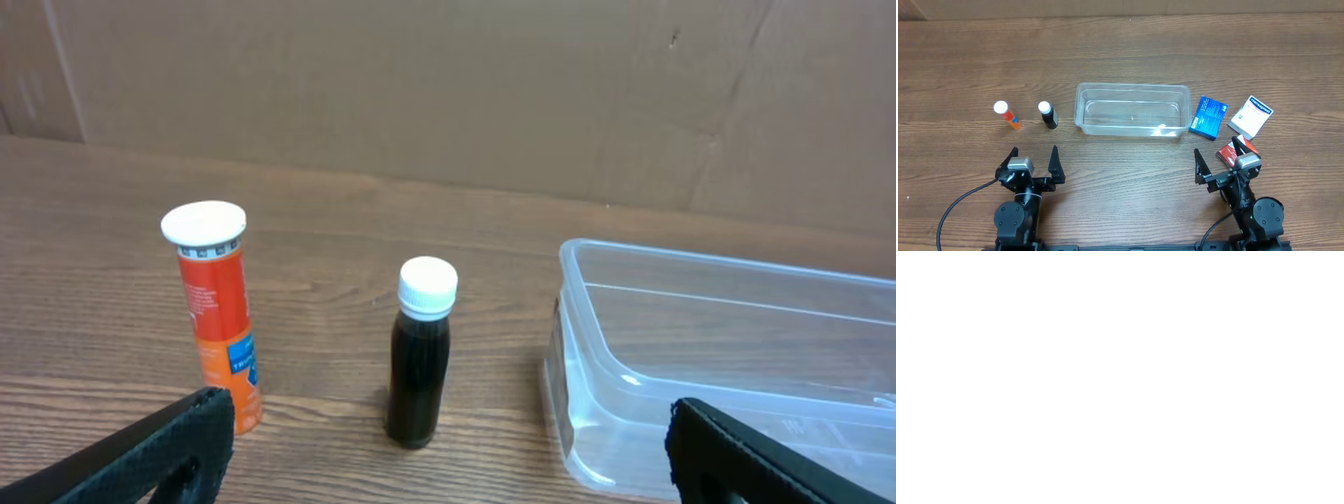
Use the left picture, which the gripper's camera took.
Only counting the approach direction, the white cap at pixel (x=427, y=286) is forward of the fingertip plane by 12.2 centimeters.
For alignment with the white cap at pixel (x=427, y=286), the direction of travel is left.
